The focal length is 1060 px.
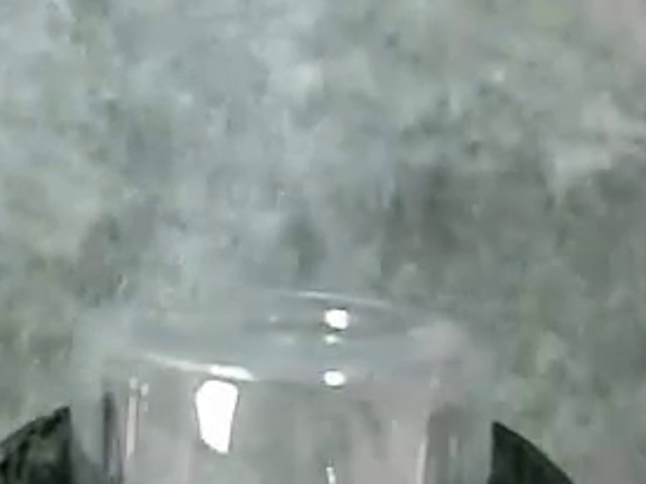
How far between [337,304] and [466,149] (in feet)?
0.089

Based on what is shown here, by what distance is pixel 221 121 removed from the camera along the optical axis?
142mm

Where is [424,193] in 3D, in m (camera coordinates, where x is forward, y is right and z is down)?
(0.141, 0.013, -0.006)

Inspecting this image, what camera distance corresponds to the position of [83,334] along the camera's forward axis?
14.7 cm

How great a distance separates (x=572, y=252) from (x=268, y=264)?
0.133 ft

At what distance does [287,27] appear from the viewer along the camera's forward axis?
14.0 cm

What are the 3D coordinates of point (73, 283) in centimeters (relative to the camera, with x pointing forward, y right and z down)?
(14.6, -3.5, 0.6)

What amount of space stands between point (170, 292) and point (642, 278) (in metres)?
0.063

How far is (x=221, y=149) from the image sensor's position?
0.142m

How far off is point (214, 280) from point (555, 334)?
0.047 m

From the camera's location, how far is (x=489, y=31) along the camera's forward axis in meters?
0.138

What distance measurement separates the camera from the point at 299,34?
0.140 m

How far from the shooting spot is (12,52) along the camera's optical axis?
14.2 centimetres

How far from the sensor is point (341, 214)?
0.142 metres

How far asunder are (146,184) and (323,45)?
3.0 centimetres

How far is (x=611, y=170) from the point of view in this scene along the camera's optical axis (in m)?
0.139

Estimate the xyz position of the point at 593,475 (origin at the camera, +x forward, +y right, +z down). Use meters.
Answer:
(0.145, 0.037, 0.032)
